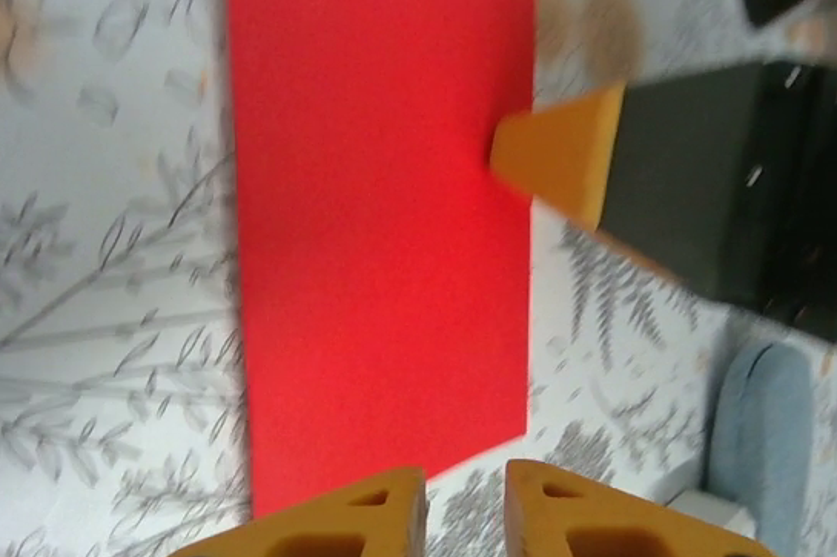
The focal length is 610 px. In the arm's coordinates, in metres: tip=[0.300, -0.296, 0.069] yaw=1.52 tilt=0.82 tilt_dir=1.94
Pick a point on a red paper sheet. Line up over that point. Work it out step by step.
Red paper sheet: at (383, 14)
Where the gripper would land: (278, 399)
Error right in the image ≈ 0.033 m
Error up in the image ≈ 0.088 m
Image right, in the arm's axes = (cos(yaw), sin(yaw)) = (cos(1.52), sin(1.52)) = (0.051, 0.999)
Image up, in the arm's axes = (-sin(yaw), cos(yaw)) = (-0.999, 0.051)
Move = error right × image right + error up × image up = 0.033 × (0.051, 0.999) + 0.088 × (-0.999, 0.051) = (-0.086, 0.037) m
New position = tip + move = (0.300, -0.296) + (-0.086, 0.037) = (0.214, -0.259) m
Distance to move = √((-0.086)² + 0.037²) = 0.094 m
Lined up already (within 0.02 m)? 0.094 ≥ 0.02, so no
